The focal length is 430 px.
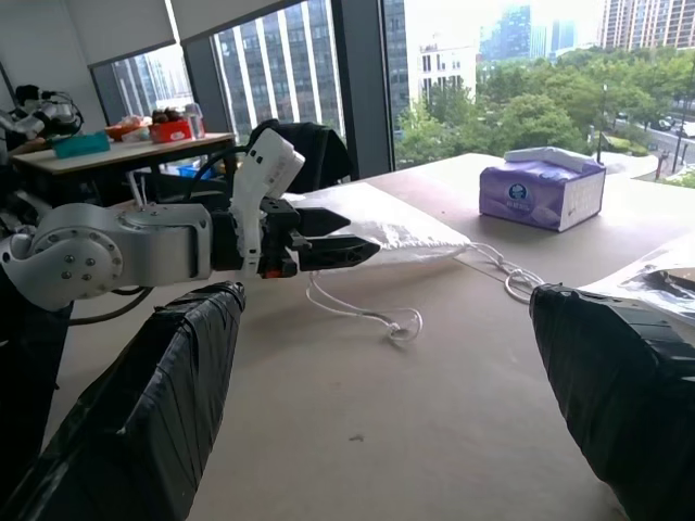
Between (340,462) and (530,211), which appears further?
(530,211)

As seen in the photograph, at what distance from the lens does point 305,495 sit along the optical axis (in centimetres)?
23.7

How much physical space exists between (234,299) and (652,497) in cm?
8.4

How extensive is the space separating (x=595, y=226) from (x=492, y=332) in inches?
10.22

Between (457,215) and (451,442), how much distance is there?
0.398 meters

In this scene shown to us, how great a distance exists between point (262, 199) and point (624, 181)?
22.26 inches

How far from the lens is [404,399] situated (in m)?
0.291

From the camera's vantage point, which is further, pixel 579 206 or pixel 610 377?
pixel 579 206

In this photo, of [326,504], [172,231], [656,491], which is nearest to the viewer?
[656,491]

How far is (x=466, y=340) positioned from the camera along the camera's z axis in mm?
338

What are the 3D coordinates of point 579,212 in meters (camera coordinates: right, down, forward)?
(0.284, -0.058, 0.507)

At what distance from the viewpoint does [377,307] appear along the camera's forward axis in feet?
1.326

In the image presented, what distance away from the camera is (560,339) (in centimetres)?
8.5

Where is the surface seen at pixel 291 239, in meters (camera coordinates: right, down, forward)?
(-0.041, -0.017, 0.356)

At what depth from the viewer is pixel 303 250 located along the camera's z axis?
35.9 centimetres

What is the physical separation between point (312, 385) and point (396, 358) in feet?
0.223

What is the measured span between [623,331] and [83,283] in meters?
0.322

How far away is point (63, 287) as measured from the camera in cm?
29.5

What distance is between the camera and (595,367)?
2.91 inches

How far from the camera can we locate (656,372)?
0.061m

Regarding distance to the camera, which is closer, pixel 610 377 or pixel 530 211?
pixel 610 377

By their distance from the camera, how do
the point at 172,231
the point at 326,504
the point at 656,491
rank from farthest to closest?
the point at 172,231 → the point at 326,504 → the point at 656,491

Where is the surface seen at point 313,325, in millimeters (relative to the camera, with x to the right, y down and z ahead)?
(-26, 59, 393)
